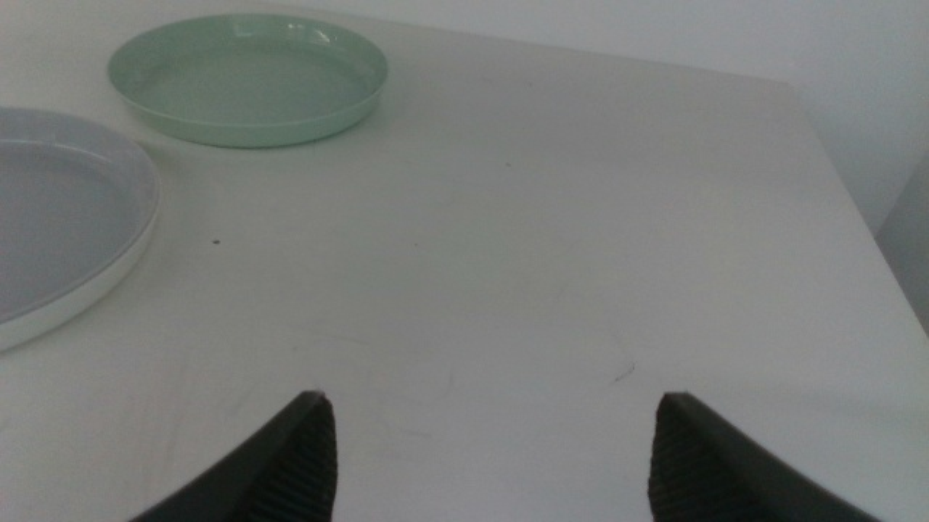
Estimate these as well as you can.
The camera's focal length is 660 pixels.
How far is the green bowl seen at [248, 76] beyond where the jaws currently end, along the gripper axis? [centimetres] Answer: 39.4 centimetres from the fingertips.
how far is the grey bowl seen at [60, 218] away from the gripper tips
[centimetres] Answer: 30.5 centimetres from the fingertips.
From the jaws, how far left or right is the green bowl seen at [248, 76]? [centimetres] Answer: Close to 16.5 centimetres left.
